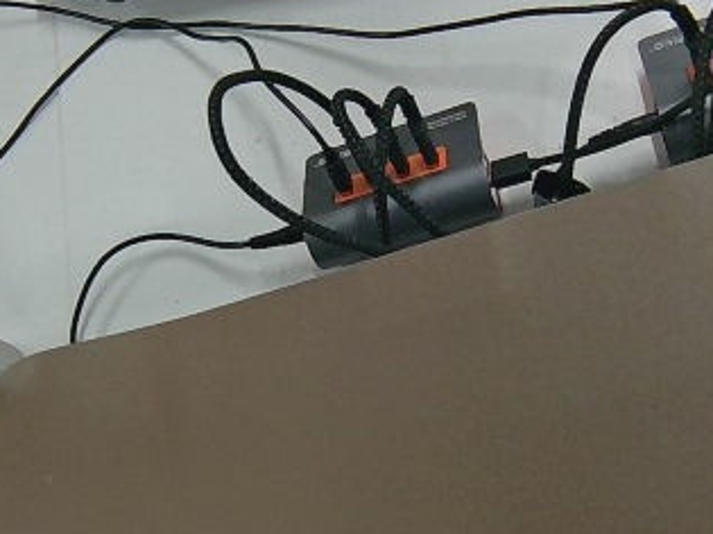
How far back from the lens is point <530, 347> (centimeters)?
I'd say 38cm.
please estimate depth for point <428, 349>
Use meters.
0.39m from the camera.
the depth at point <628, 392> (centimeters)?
Approximately 36cm.
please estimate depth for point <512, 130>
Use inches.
The depth is 21in.
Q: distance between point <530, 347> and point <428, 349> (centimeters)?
Best guess: 4cm.
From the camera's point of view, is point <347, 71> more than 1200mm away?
Nope.
